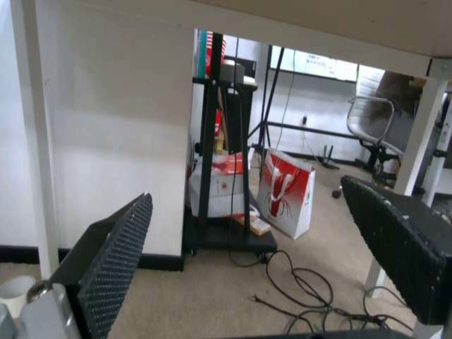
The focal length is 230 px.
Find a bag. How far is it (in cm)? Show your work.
Position in the image: (286, 187)
Endpoints: (259, 190), (312, 198)
Apparent size = sqrt((312 - 259)^2 + (198 - 190)^2) = 54 px
Physical size ≈ 29.6 cm
Distance = focal length * physical size / apparent size = 230 * 29.6 / 54 = 126.1 cm
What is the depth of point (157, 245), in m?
0.862
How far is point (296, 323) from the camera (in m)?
0.763
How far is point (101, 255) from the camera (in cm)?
7.7
